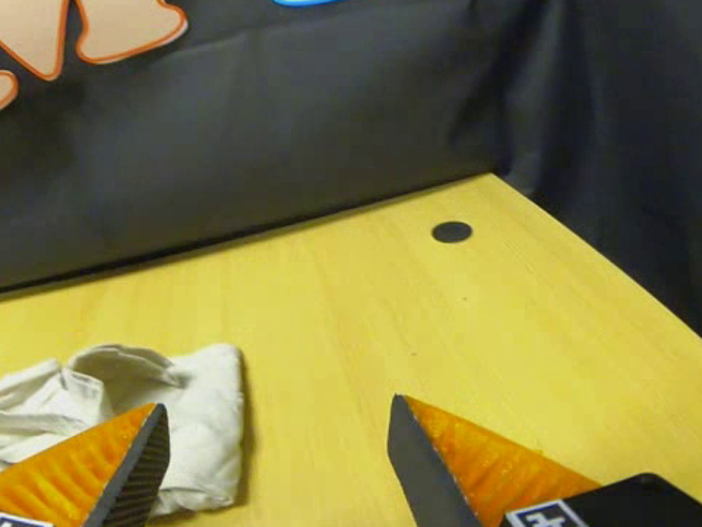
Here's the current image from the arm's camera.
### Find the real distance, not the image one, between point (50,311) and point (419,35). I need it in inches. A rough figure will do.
28in.

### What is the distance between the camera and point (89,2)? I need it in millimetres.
450mm.

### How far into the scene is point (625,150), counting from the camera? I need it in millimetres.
650mm.

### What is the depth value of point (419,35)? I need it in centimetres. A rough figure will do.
58cm.

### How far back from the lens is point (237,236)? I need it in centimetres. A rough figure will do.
73cm.

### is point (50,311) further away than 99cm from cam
Nope.

